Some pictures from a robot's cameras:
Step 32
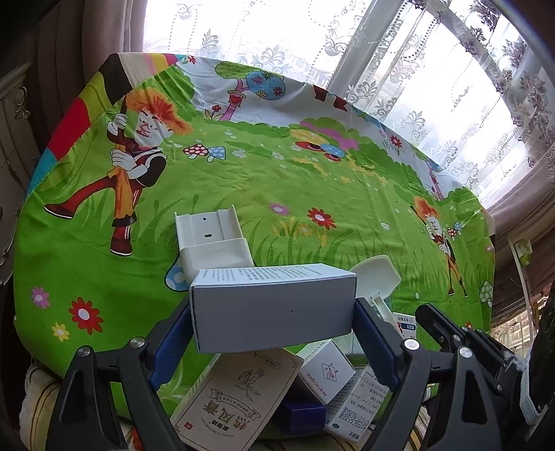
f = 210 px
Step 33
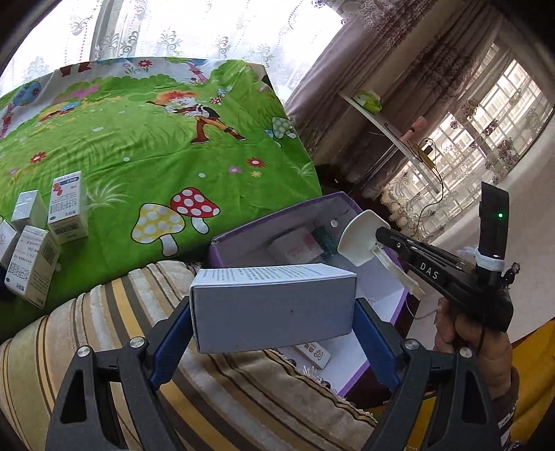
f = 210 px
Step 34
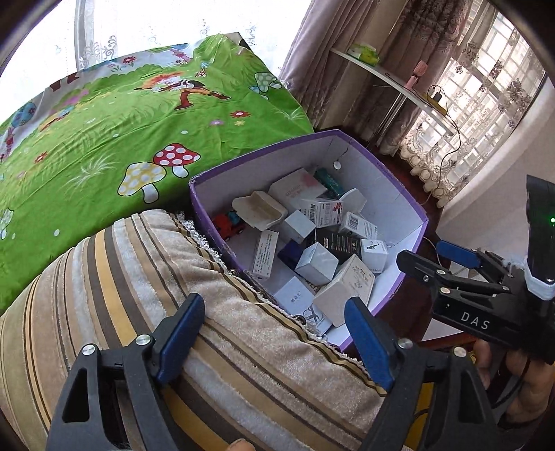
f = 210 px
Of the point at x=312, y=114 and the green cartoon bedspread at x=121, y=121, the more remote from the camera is the point at x=312, y=114.
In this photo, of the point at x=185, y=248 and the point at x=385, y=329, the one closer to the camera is the point at x=385, y=329.
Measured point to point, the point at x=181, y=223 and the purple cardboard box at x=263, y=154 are 15.1 centimeters apart.
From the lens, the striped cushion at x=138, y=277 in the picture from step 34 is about 10.1 centimeters away.
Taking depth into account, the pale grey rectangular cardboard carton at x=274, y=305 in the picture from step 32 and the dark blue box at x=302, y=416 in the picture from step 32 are 9.4 centimeters apart.
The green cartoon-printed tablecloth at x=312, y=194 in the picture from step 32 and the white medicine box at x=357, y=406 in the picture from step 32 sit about 26.4 centimeters from each other.
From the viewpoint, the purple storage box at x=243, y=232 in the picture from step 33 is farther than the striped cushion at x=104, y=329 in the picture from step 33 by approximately 16.4 centimeters.
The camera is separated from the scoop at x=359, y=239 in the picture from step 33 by 23.4 centimeters.
